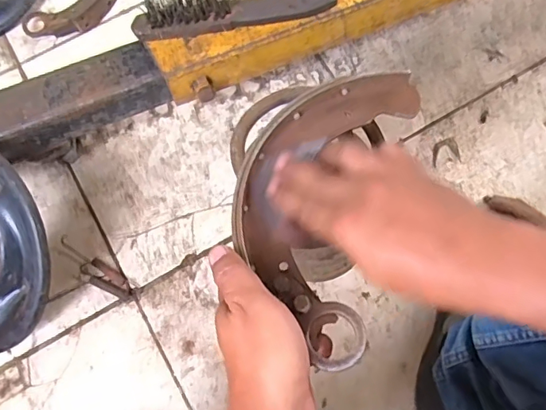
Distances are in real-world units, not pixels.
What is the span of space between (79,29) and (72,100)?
244 millimetres

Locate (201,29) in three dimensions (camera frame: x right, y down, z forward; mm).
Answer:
(-81, -199, 568)

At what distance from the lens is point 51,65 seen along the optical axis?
0.77 metres

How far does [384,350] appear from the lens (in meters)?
0.65

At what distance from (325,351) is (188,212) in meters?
0.40

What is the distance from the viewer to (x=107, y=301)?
0.68m

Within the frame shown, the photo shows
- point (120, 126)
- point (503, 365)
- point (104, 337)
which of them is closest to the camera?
point (503, 365)

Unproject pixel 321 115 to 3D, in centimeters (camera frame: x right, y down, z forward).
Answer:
(3.8, -7.0, 39.5)

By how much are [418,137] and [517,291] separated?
1.628 ft

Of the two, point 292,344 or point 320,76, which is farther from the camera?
point 320,76

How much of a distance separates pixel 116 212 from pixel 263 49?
0.30 m

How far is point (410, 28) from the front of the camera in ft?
2.53

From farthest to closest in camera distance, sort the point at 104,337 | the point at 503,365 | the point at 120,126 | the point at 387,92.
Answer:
the point at 120,126 → the point at 104,337 → the point at 503,365 → the point at 387,92

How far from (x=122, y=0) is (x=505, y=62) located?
1.945ft

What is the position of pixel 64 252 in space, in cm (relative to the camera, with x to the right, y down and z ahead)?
(-28.4, 6.5, 68.5)

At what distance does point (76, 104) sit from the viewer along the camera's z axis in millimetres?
568

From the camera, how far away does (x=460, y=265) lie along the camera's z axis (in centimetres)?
27.4

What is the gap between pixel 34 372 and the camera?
0.66 meters

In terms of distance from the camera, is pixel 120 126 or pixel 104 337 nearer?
pixel 104 337

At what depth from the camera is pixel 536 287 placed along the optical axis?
25.8cm

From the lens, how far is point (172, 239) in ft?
2.27

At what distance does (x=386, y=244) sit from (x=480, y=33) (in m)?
0.60

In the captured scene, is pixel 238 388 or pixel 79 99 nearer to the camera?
pixel 238 388
